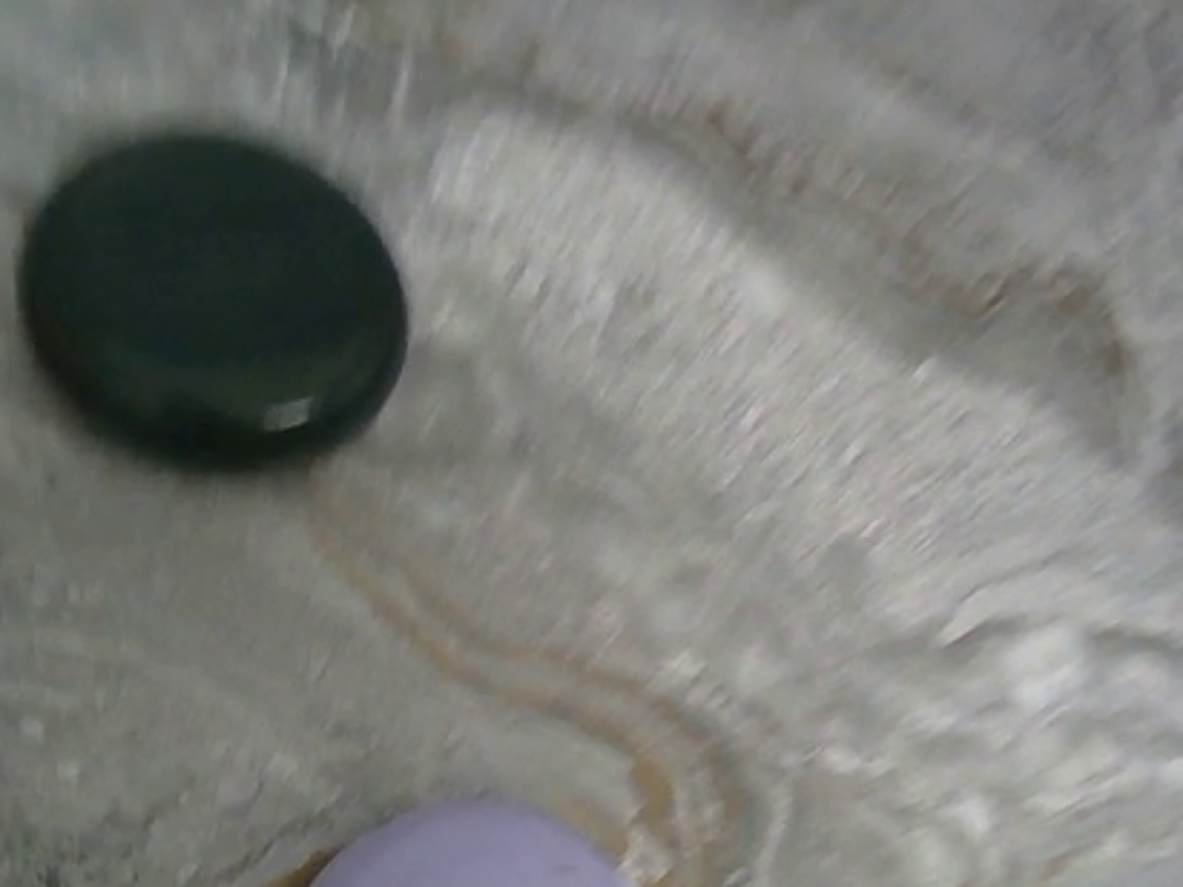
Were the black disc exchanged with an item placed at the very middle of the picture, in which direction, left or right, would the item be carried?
left

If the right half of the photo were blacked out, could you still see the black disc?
yes

